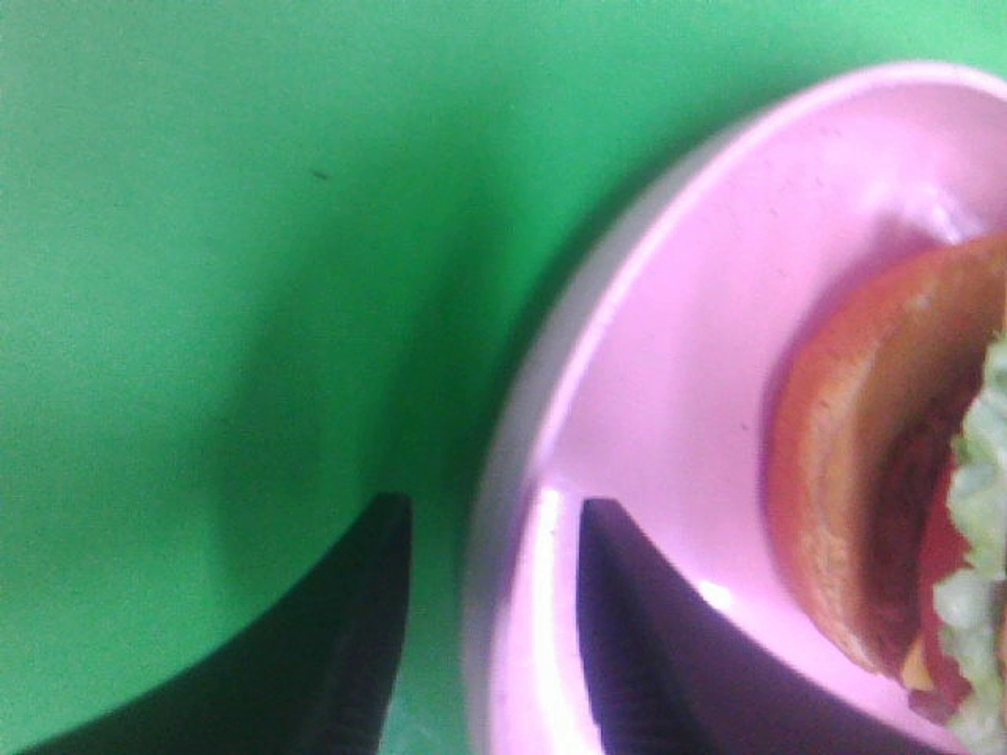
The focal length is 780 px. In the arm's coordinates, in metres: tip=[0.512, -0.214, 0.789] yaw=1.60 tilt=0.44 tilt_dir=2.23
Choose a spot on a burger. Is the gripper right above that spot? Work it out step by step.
Burger: at (881, 474)
Spot straight below the gripper: (471, 522)
Error right in the picture ≈ 0.075 m
Error up in the picture ≈ 0.005 m
Picture right, in the arm's axes = (cos(yaw), sin(yaw)) = (cos(1.60), sin(1.60)) = (-0.029, 1.000)
Picture up, in the arm's axes = (-sin(yaw), cos(yaw)) = (-1.000, -0.029)
Move = error right × picture right + error up × picture up = 0.075 × (-0.029, 1.000) + 0.005 × (-1.000, -0.029) = (-0.007, 0.075) m
New position = tip + move = (0.512, -0.214) + (-0.007, 0.075) = (0.505, -0.139) m
Distance to move = √((-0.007)² + 0.075²) = 0.075 m
Lined up (within 0.02 m)? 0.075 ≥ 0.02, so no
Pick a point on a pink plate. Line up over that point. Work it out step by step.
Pink plate: at (708, 315)
Spot straight below the gripper: (471, 522)
Error right in the picture ≈ 0.045 m
Error up in the picture ≈ 0.035 m
Picture right, in the arm's axes = (cos(yaw), sin(yaw)) = (cos(1.60), sin(1.60)) = (-0.029, 1.000)
Picture up, in the arm's axes = (-sin(yaw), cos(yaw)) = (-1.000, -0.029)
Move = error right × picture right + error up × picture up = 0.045 × (-0.029, 1.000) + 0.035 × (-1.000, -0.029) = (-0.036, 0.044) m
New position = tip + move = (0.512, -0.214) + (-0.036, 0.044) = (0.476, -0.170) m
Distance to move = √((-0.036)² + 0.044²) = 0.057 m
Lined up to begin with (within 0.02 m)? 0.057 ≥ 0.02, so no
